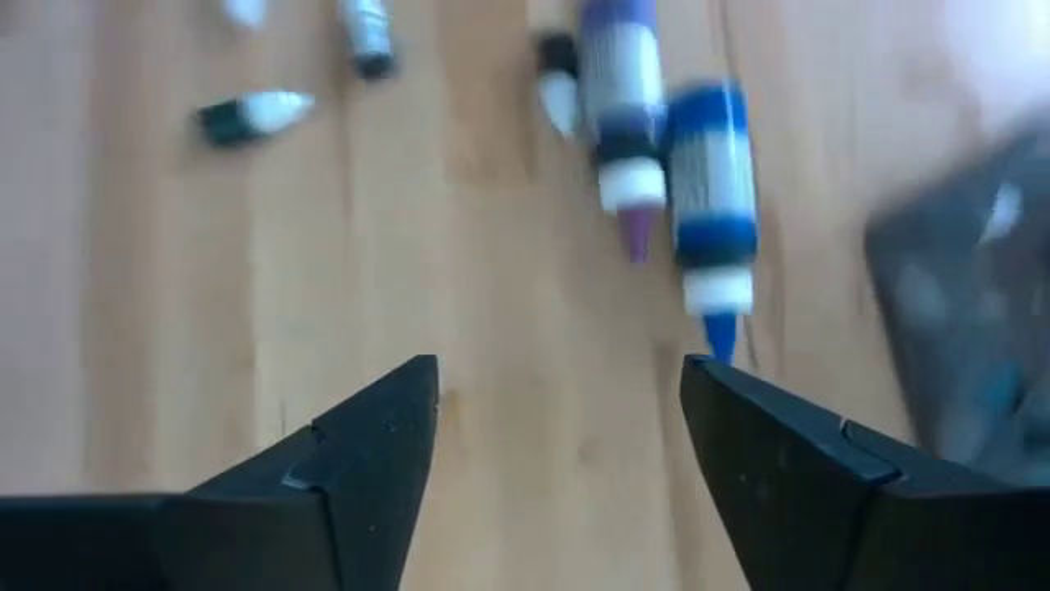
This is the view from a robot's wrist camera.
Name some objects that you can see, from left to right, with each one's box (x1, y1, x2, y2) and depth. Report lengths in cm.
- purple paint bottle: [581, 0, 666, 263]; 23.3 cm
- blue paint bottle: [668, 82, 758, 363]; 22.7 cm

